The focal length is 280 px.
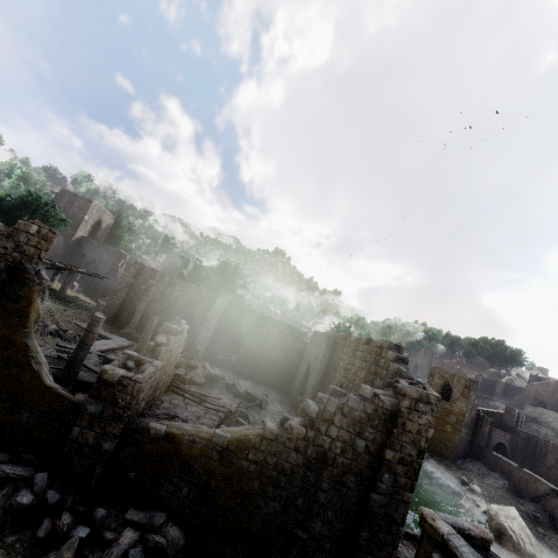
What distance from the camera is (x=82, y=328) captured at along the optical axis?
22.0m

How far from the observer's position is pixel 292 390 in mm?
26338

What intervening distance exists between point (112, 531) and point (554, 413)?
274 ft

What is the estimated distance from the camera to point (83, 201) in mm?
34822

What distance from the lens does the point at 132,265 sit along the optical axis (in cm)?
2845

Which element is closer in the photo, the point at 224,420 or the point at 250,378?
the point at 224,420

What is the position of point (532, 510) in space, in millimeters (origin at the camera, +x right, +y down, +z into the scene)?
(26119, 23917, 28873)

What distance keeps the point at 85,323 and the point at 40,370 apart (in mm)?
16175

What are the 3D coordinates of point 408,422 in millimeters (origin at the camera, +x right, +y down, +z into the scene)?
(4451, 4952, 9616)

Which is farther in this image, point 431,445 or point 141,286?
point 431,445

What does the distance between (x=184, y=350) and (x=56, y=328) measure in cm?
1152

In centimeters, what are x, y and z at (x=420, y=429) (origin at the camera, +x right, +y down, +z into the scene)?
(487, 519, 962)

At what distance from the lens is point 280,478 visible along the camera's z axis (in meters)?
9.33

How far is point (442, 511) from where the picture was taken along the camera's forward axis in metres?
27.8

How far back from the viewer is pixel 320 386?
18930 mm

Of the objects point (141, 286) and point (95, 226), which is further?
point (95, 226)

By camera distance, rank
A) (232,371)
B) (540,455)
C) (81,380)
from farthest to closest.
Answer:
1. (540,455)
2. (232,371)
3. (81,380)

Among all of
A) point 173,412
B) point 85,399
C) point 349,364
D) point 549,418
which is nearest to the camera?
point 85,399

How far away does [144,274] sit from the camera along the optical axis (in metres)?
28.8

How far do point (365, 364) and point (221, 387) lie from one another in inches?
467

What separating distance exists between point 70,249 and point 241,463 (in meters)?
36.2

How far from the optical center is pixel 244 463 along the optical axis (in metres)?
9.28

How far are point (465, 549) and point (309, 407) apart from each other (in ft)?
17.0
